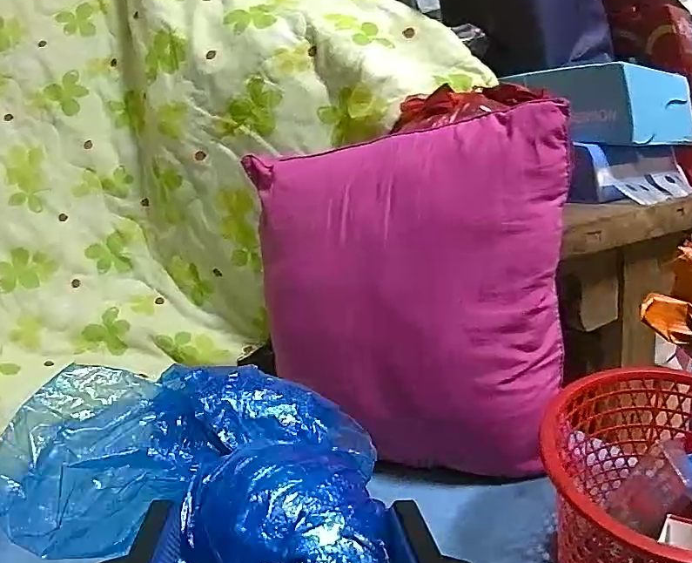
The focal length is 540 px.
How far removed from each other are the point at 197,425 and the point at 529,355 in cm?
38.4

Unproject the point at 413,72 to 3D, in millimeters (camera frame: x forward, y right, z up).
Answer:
(704, 99, 292)

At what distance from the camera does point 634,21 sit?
2.331 feet

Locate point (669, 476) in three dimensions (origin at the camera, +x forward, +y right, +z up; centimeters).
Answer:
(33.2, 25.1, -13.2)

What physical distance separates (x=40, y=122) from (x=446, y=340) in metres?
0.94

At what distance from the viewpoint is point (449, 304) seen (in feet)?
1.54

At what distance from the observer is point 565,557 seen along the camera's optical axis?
1.147 ft

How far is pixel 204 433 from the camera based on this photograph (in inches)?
5.21

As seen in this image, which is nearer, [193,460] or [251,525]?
[251,525]

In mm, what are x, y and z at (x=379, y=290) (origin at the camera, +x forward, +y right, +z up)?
(508, 31, -8)

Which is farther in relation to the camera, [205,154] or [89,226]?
[89,226]

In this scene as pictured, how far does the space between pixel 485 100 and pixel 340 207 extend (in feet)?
0.71

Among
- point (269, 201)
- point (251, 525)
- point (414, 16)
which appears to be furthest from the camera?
point (414, 16)

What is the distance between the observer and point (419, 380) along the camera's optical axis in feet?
1.62

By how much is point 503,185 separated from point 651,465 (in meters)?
0.26

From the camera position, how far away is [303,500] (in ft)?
0.34

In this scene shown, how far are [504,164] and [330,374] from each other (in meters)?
0.28

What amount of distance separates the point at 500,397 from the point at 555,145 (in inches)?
8.96

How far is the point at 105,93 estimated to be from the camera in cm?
100.5

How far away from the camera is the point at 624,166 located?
2.148ft

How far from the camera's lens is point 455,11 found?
2.649ft

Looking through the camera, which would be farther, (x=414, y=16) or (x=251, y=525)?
(x=414, y=16)

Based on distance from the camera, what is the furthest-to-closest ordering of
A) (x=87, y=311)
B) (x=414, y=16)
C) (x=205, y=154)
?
(x=87, y=311) → (x=205, y=154) → (x=414, y=16)
